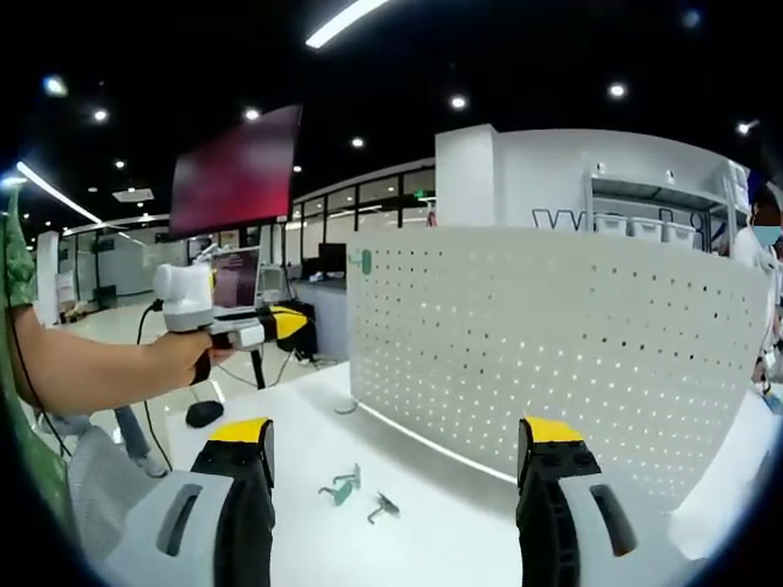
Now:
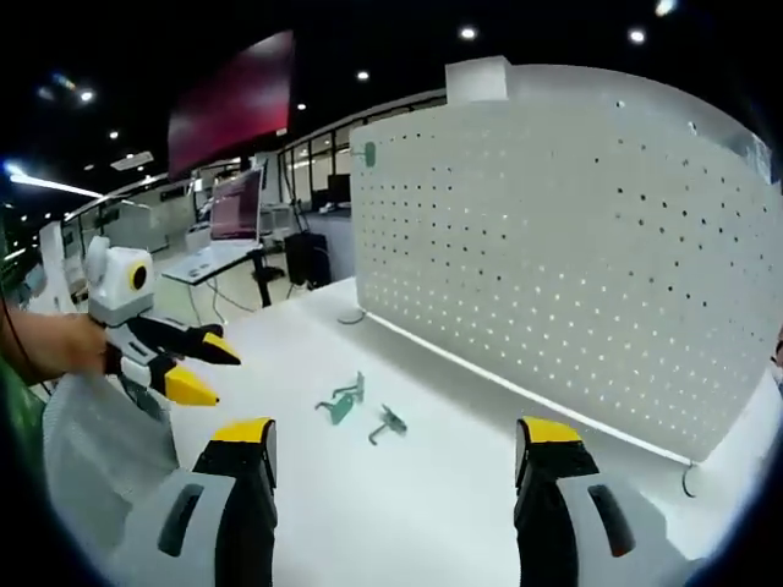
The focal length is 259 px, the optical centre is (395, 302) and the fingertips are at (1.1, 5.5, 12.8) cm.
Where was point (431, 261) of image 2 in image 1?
[421, 364]
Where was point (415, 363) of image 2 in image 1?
[409, 457]
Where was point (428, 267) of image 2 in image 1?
[419, 370]
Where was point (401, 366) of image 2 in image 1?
[396, 459]
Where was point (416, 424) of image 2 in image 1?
[410, 507]
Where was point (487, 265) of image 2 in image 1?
[476, 363]
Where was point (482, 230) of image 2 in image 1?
[471, 332]
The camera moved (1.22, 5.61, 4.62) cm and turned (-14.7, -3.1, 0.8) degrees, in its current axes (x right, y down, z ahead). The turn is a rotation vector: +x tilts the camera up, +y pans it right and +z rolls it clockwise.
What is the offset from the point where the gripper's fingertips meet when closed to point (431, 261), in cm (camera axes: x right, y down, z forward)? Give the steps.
Same point in image 1: (421, 364)
Lens distortion: too large to triangulate
Depth by eye ≈ 36.5 cm
Right of the camera = (x − centre x) × depth / focal length = (431 − 395) × 36.5 / 259 = 5.1 cm
Down from the camera = (y − centre y) × depth / focal length = (261 − 302) × 36.5 / 259 = -5.8 cm
Offset = (right, down, depth) − fingertips = (5.1, -5.8, 36.5) − (1.1, 5.5, 12.8) = (4.0, -11.3, 23.7) cm
Would the fingertips close on that exact spot? no
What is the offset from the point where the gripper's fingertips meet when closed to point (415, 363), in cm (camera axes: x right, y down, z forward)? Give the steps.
Same point in image 1: (409, 457)
Lens distortion: too large to triangulate
Depth by eye ≈ 39.2 cm
Right of the camera ≈ 3.0 cm
Down from the camera ≈ 9.5 cm
Offset = (right, down, depth) − fingertips = (3.0, 9.5, 39.2) − (1.1, 5.5, 12.8) = (1.9, 4.0, 26.4) cm
Would the fingertips close on that exact spot? no
